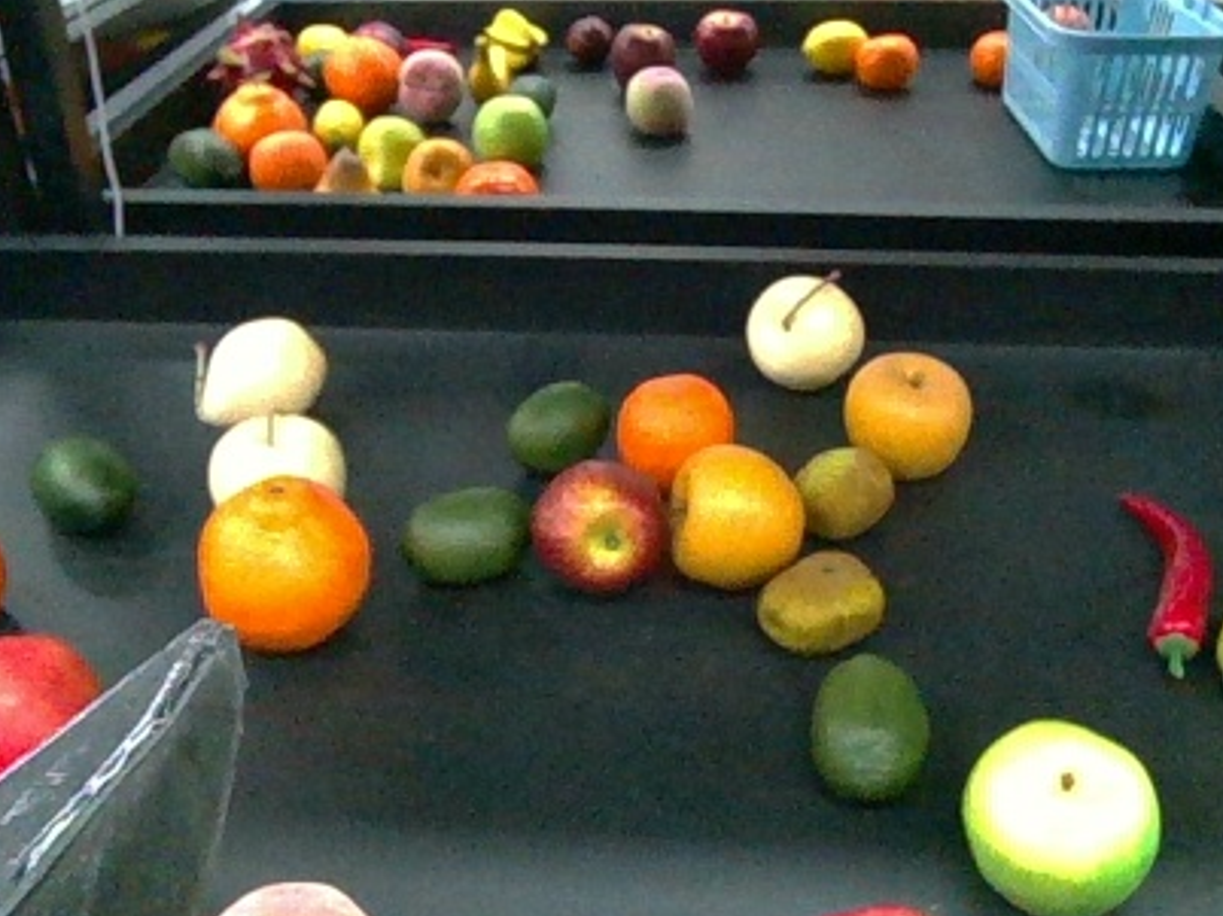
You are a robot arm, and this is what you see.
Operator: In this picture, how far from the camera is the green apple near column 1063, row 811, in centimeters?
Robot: Around 51.6 centimeters.
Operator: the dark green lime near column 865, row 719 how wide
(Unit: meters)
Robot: Around 0.055 meters.
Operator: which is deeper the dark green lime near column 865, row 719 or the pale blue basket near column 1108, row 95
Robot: The pale blue basket.
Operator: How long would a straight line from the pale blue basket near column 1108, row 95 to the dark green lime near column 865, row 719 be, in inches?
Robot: Around 39.3 inches.
